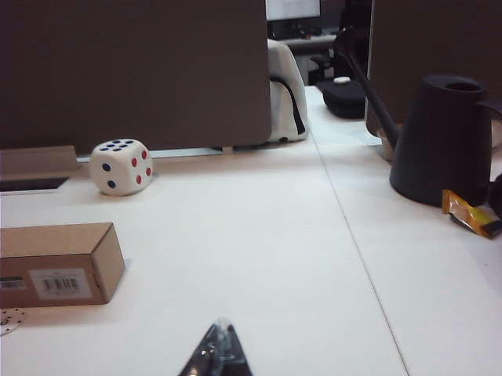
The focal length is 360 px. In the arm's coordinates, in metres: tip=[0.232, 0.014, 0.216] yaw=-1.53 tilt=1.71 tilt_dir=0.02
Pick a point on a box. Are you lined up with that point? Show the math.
Box: pixel (55, 262)
Going straight down, the gripper lands: below the picture
Error right in the picture: about -0.215 m
Error up in the picture: about 0.238 m
Picture right, in the arm's axes = (cos(yaw), sin(yaw)) = (cos(-1.53), sin(-1.53)) = (0.041, -0.999)
Picture up, in the arm's axes = (-sin(yaw), cos(yaw)) = (0.999, 0.041)
Move = error right * picture right + error up * picture up = -0.215 * (0.041, -0.999) + 0.238 * (0.999, 0.041) = (0.229, 0.225) m
Goal = tip + move = (0.232, 0.014) + (0.229, 0.225) = (0.461, 0.239) m
Distance to move = sqrt(0.229^2 + 0.225^2) = 0.321 m
Lined up (within 0.02 m)? 0.321 >= 0.02, so no
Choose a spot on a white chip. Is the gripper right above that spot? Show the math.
White chip: pixel (9, 320)
Going straight down, the gripper lands: below the picture
Error right in the picture: about -0.275 m
Error up in the picture: about 0.217 m
Picture right, in the arm's axes = (cos(yaw), sin(yaw)) = (cos(-1.53), sin(-1.53)) = (0.041, -0.999)
Picture up, in the arm's axes = (-sin(yaw), cos(yaw)) = (0.999, 0.041)
Move = error right * picture right + error up * picture up = -0.275 * (0.041, -0.999) + 0.217 * (0.999, 0.041) = (0.206, 0.284) m
Goal = tip + move = (0.232, 0.014) + (0.206, 0.284) = (0.438, 0.298) m
Distance to move = sqrt(0.206^2 + 0.284^2) = 0.351 m
Lined up (within 0.02 m)? 0.351 >= 0.02, so no
